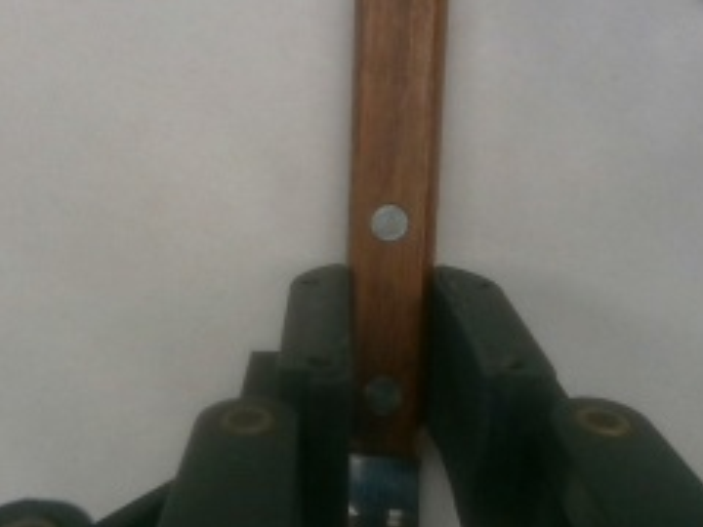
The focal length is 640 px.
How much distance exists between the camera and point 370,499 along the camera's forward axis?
8.8 cm

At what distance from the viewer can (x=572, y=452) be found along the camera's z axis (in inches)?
2.46

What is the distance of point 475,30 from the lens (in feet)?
0.383

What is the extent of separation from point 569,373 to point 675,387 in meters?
0.018

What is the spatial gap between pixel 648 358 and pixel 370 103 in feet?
0.215

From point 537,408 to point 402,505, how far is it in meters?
0.029

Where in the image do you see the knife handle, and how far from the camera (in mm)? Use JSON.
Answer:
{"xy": [396, 98], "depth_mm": 88}

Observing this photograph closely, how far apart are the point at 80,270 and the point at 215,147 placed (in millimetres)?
34

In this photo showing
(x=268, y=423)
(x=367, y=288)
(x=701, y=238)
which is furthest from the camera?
(x=701, y=238)

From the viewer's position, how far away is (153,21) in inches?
4.76

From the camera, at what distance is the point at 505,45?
11.6 cm

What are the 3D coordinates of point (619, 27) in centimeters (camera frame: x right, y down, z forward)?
(4.8, -4.2, 11.5)

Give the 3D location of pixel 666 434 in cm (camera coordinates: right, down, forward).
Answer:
(5.4, 2.9, 10.9)

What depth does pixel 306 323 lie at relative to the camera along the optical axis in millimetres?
80

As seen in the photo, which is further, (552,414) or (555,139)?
(555,139)

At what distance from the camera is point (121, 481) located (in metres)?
0.114

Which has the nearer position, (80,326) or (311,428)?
(311,428)

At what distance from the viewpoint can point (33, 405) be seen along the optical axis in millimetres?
116
